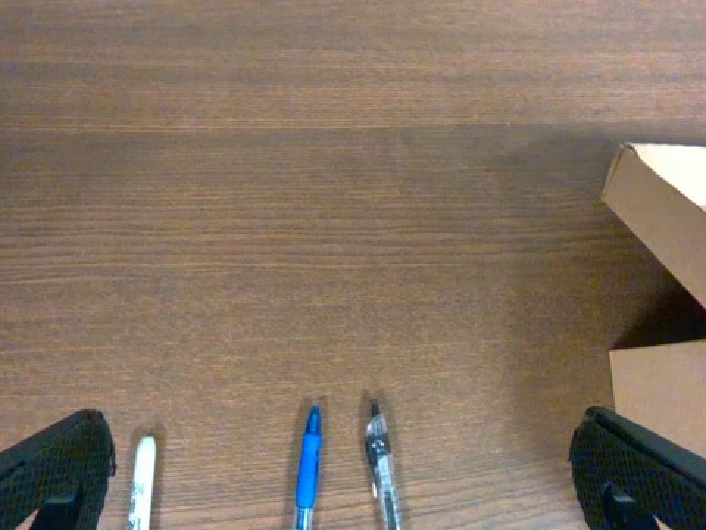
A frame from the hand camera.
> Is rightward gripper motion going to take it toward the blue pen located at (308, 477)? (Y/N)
N
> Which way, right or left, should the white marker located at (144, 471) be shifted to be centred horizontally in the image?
right
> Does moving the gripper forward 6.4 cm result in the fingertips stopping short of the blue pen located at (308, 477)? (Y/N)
Y
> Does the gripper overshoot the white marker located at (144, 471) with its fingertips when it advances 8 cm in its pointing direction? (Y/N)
N
